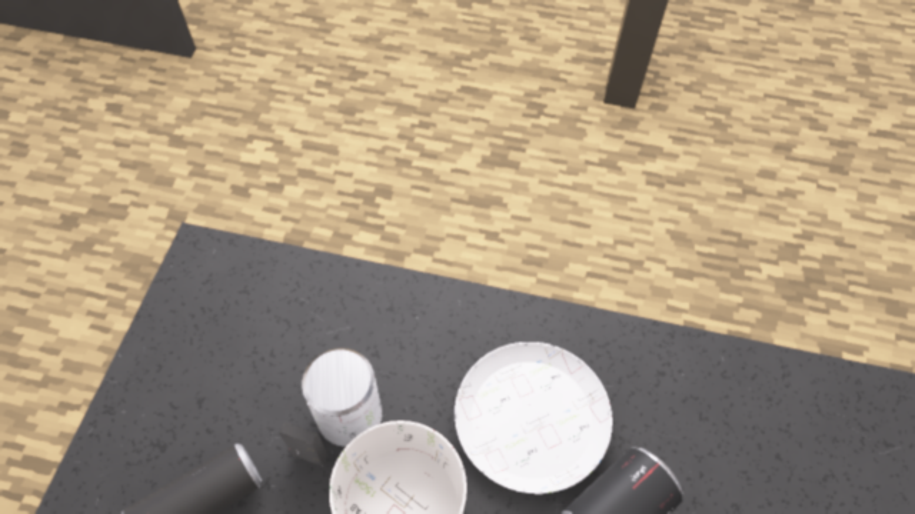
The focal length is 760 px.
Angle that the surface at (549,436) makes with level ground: 0°
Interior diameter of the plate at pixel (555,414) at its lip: 17.4 centimeters
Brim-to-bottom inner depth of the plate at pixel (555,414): 1.5 centimeters
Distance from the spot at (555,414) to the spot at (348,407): 24.9 centimeters
